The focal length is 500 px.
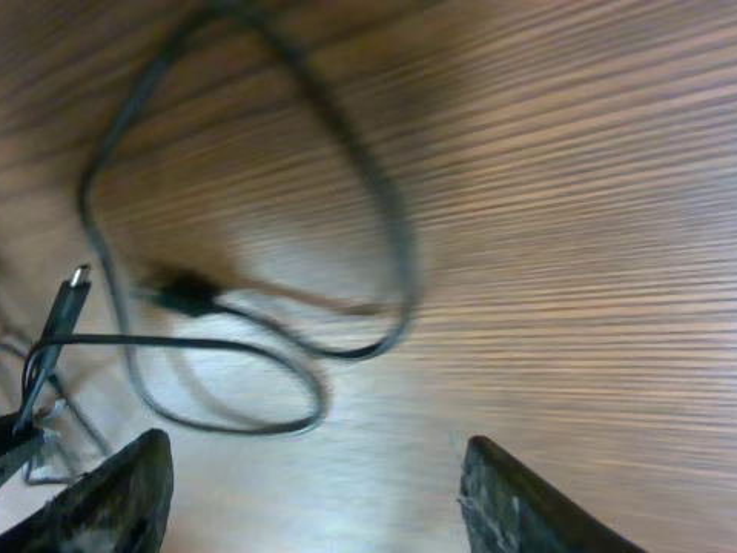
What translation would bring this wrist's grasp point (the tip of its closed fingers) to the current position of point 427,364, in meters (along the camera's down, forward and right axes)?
(-0.009, 0.053, 0.026)

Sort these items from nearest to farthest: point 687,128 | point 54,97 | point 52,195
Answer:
1. point 687,128
2. point 54,97
3. point 52,195

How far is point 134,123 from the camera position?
0.142 metres

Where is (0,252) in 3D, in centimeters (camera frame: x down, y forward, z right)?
(-1.1, 21.3, -16.9)

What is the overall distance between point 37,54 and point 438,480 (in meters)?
0.189

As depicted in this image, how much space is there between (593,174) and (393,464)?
0.394 ft

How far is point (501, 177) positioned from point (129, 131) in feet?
0.357

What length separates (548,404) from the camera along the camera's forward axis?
0.454ft

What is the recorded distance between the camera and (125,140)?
5.80 inches

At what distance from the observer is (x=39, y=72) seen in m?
0.146

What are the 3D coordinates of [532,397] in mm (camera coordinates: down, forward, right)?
(33, 139, 44)

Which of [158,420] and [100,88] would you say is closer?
[100,88]

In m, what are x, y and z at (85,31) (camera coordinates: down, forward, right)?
(-0.069, 0.132, -0.080)

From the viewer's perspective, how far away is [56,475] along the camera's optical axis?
345mm

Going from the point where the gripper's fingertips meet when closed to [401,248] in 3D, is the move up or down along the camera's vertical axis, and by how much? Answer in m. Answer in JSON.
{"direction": "up", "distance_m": 0.042}

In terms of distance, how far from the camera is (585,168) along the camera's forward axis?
104mm

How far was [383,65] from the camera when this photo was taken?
0.353ft

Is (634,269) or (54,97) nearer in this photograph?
(634,269)

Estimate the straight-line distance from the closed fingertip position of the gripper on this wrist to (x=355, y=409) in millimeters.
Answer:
77

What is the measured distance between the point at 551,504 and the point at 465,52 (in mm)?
81

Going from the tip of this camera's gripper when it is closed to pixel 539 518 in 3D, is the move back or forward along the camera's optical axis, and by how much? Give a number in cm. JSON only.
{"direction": "back", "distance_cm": 2.9}

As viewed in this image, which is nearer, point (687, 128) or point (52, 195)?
point (687, 128)

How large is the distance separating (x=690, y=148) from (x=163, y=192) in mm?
136

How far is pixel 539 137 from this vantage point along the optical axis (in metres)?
0.104

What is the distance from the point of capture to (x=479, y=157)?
0.362 ft

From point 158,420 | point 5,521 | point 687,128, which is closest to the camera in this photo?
point 687,128

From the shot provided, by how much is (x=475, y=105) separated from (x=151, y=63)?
0.286 ft
